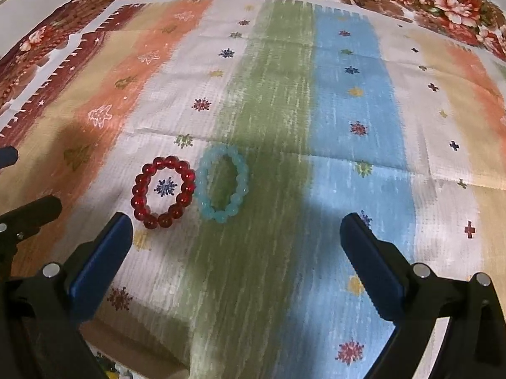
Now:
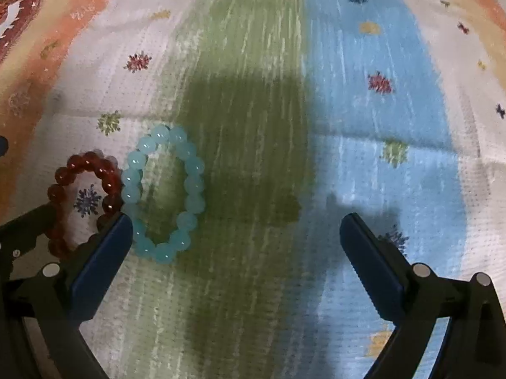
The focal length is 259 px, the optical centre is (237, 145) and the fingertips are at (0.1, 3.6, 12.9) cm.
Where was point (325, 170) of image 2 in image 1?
[319, 175]
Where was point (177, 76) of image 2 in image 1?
[230, 116]
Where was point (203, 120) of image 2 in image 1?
[247, 143]
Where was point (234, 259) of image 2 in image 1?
[263, 222]
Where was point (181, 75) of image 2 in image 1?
[232, 116]
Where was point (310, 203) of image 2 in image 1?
[309, 193]
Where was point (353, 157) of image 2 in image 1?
[336, 169]
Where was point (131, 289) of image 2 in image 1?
[194, 240]
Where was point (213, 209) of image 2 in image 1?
[252, 193]
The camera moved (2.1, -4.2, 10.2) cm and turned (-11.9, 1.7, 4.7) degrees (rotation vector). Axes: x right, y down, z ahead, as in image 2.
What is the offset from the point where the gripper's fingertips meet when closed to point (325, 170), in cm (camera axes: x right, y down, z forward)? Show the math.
Same point in image 1: (319, 175)
Lens distortion: small
Corrected for the turn = (319, 175) rotated by (11.9, -1.7, -4.7) degrees = (311, 115)
Parallax in y = 115 − 170 = -55 px
Pixels from centre = 115 − 145 = -30 px
Depth = (focal length × move down − pixels from centre × move ahead) / parallax = (259 × (-4.2) − (-30) × 10.2) / (-55) = (-1087.8 − (-306)) / (-55) = -781.8 / (-55) = 14.2 cm
Right of the camera ≈ 5.1 cm
Down from the camera ≈ 1.4 cm
Offset = (right, down, depth) − fingertips = (5.1, 1.4, 14.2) − (0.1, 3.6, 12.9) = (5.0, -2.2, 1.3) cm
Would closing now pinch that exact spot? no
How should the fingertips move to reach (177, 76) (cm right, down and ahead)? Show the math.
Same point in image 1: (230, 116)
Lens distortion: small
Corrected for the turn = (230, 116) rotated by (11.9, -1.7, -4.7) degrees = (217, 60)
Parallax in x = 217 − 177 = 40 px
Pixels from centre = 217 − 237 = -20 px
Depth = (focal length × move right − pixels from centre × move ahead) / parallax = (259 × 2.1 − (-20) × 10.2) / 40 = (543.9 − (-204)) / 40 = 747.9 / 40 = 18.7 cm
Right of the camera ≈ -4.5 cm
Down from the camera ≈ -5.3 cm
Offset = (right, down, depth) − fingertips = (-4.5, -5.3, 18.7) − (0.1, 3.6, 12.9) = (-4.6, -8.9, 5.8) cm
Would closing now pinch that exact spot? no
